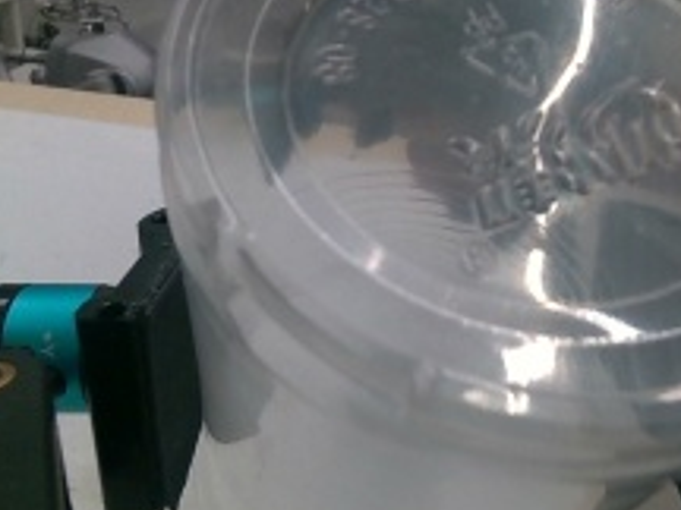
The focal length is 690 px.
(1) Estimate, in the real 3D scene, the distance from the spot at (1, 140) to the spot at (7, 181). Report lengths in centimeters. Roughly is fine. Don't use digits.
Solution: Eight centimetres.
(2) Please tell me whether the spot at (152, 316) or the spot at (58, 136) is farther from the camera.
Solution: The spot at (58, 136).
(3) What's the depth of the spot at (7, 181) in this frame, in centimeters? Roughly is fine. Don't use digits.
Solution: Forty-six centimetres.
